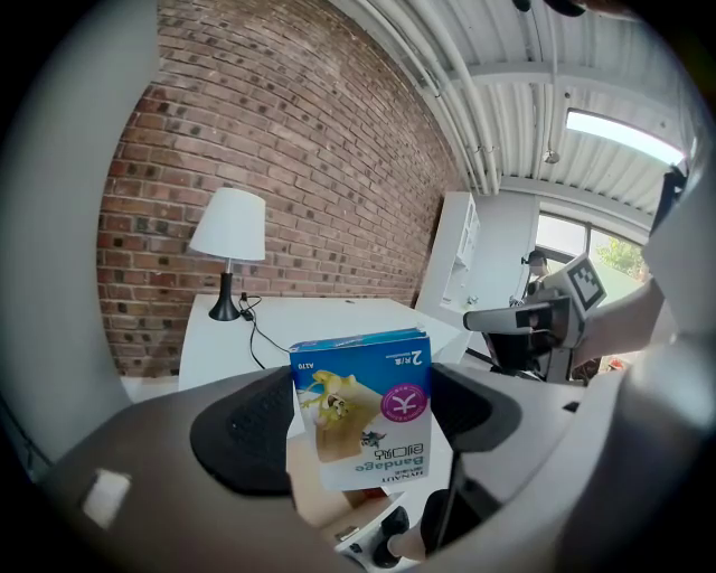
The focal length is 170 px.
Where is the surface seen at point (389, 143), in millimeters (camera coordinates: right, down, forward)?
(188, -933, 919)

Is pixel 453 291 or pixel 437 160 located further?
pixel 453 291

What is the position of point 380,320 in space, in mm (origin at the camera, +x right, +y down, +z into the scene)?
(95, 179, 807)

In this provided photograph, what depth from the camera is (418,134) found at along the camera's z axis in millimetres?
1082

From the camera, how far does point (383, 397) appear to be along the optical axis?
0.081 m

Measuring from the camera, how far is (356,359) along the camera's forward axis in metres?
0.082

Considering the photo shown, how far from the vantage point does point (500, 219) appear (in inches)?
80.55

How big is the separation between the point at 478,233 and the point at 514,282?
888mm

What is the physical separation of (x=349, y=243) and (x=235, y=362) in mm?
803

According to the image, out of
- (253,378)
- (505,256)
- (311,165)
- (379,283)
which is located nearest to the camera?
(253,378)

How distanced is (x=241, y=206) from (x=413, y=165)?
130.7 centimetres

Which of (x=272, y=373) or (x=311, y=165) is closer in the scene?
(x=272, y=373)

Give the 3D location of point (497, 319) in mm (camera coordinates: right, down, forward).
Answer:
(158, 41, 162)

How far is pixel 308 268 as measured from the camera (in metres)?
0.818

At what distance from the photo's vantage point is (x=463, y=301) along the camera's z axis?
6.889ft

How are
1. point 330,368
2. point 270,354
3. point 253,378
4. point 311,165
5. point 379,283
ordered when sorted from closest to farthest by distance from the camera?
point 253,378 < point 330,368 < point 270,354 < point 311,165 < point 379,283

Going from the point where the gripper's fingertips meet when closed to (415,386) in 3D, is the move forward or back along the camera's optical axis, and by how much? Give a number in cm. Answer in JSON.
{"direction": "back", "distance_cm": 2.9}

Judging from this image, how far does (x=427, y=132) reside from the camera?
1.155 meters

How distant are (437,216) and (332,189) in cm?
135.0

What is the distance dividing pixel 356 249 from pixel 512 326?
3.007ft

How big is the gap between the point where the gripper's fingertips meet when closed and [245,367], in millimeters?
332

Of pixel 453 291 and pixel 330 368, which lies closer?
pixel 330 368

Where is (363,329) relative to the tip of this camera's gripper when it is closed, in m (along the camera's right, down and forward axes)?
(-0.002, 0.128, 0.545)

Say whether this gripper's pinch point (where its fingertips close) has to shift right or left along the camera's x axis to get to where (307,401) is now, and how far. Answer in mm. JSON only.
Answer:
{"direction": "left", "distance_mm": 39}

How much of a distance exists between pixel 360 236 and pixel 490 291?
221.5 cm

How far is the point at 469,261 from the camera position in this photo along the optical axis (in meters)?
2.009

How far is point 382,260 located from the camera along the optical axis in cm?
121.0
